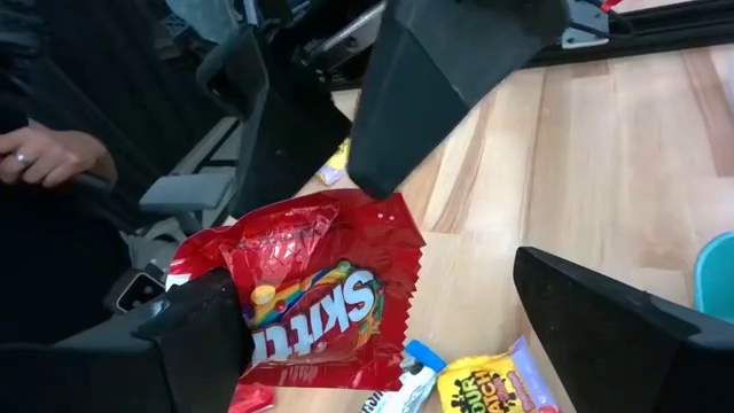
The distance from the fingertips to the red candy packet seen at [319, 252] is 2.7 cm.
